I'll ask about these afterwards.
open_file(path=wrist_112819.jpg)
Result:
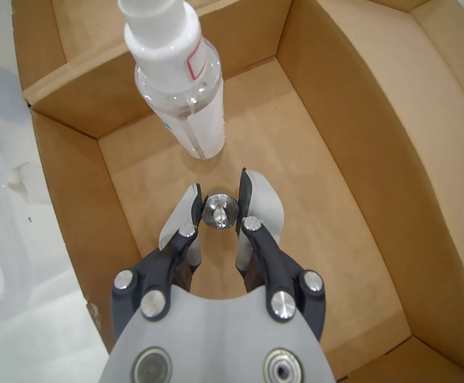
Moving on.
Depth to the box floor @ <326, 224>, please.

Approx. 153 millimetres.

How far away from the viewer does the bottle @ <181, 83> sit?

Approx. 70 millimetres.

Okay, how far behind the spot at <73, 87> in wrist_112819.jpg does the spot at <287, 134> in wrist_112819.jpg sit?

Approx. 47 millimetres.

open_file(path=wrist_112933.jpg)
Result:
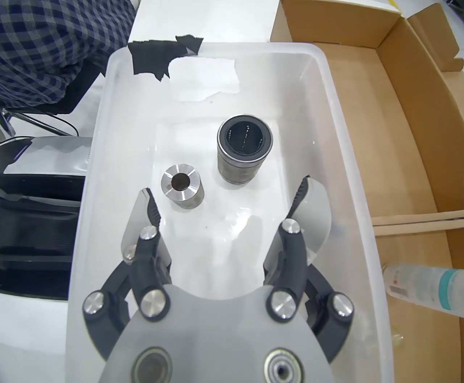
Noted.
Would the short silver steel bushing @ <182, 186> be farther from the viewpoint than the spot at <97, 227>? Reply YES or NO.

YES.

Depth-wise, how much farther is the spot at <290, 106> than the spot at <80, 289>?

Approx. 101 millimetres.

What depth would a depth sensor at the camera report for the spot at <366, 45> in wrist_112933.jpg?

Approx. 278 millimetres.

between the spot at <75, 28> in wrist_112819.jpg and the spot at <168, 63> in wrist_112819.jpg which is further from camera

The spot at <75, 28> in wrist_112819.jpg.

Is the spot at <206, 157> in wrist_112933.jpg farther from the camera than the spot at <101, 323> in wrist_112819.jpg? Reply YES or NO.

YES.

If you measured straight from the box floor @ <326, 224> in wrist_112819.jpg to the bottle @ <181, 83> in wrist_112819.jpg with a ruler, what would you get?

Approx. 158 millimetres.

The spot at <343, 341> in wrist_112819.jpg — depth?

Approx. 143 millimetres.

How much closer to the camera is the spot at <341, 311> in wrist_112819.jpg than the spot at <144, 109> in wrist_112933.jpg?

65 millimetres.

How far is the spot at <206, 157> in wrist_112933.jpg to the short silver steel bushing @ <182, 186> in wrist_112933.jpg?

Approx. 65 millimetres.

